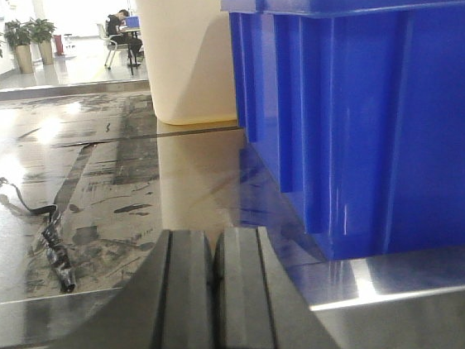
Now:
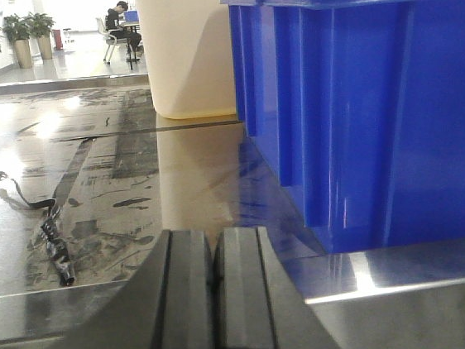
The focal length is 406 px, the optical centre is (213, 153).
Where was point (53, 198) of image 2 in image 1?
[54, 204]
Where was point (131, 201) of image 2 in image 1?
[132, 207]
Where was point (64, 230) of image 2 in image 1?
[64, 236]
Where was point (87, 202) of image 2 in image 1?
[87, 208]
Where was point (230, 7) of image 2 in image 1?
[230, 14]
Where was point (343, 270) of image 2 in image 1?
[344, 277]
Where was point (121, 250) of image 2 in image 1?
[121, 256]
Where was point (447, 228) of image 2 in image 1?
[447, 235]
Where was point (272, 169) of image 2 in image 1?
[273, 175]
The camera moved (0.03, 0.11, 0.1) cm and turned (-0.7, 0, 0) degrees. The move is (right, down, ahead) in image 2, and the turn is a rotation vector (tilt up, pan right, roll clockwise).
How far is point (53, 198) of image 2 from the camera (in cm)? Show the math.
Same point in image 1: (54, 204)
Lens distortion: small
Corrected for the turn = (54, 204) rotated by (0.7, 0, 0) degrees = (54, 199)
Shift in x = 54 - 53 = 1 px, too small to triangulate
Estimated depth ~ 38.5 cm
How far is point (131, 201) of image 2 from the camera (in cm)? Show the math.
Same point in image 1: (132, 207)
Lens distortion: small
Corrected for the turn = (132, 207) rotated by (0.7, 0, 0) degrees = (132, 202)
Shift in x = 132 - 131 = 1 px, too small to triangulate
Estimated depth ~ 37.0 cm
